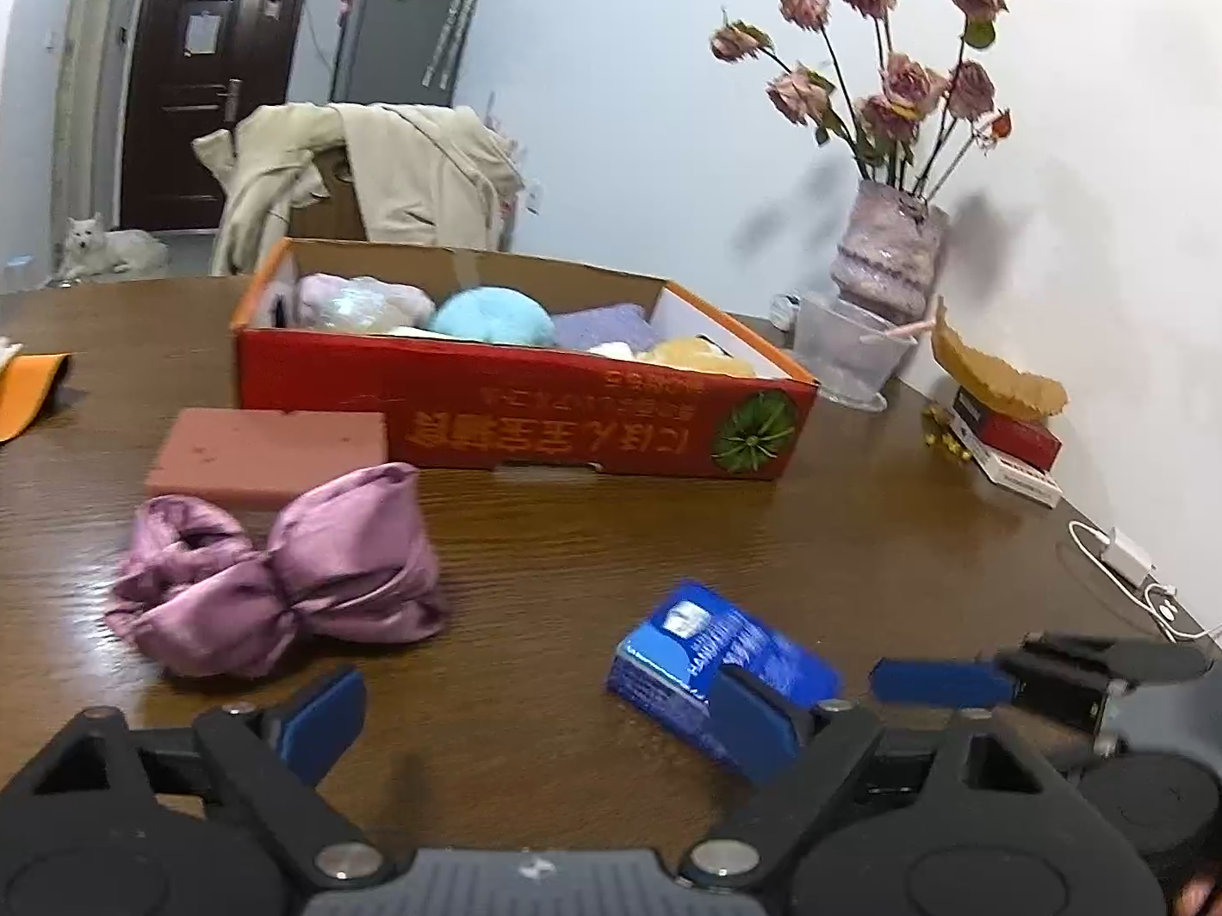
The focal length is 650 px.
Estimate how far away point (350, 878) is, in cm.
5.6
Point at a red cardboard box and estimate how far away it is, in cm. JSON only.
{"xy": [526, 423], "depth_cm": 32.3}
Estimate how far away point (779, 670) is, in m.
0.211
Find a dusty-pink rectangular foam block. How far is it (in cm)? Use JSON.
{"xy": [268, 454], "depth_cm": 24.9}
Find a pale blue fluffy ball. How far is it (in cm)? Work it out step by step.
Pixel: (492, 320)
Endpoints: (439, 309), (553, 322)
Span in pixels = √((553 - 439)² + (322 - 309)²) = 115 px
Real span ≈ 8.4 cm
Distance from the camera = focal length · real span / span in pixels = 650 · 8.4 / 115 = 47.5 cm
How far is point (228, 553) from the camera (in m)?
0.189
